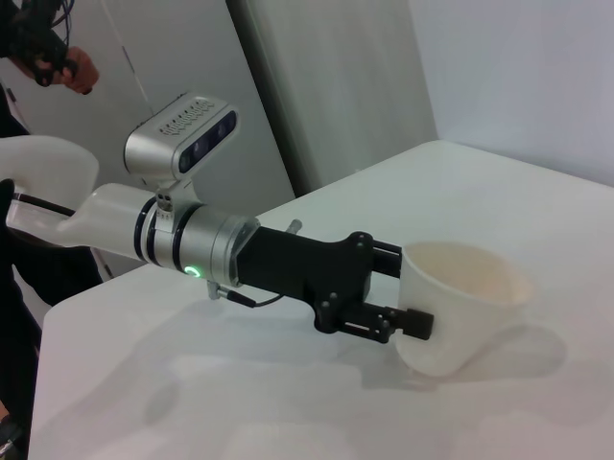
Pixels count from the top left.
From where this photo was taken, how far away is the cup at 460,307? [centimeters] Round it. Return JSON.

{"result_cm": 38}

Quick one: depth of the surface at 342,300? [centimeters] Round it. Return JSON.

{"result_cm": 40}

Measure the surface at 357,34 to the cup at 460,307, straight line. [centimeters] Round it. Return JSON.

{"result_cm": 118}

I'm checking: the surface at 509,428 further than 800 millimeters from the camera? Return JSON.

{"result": false}

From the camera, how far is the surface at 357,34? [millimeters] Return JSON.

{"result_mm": 1429}

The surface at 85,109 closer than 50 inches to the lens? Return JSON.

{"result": false}

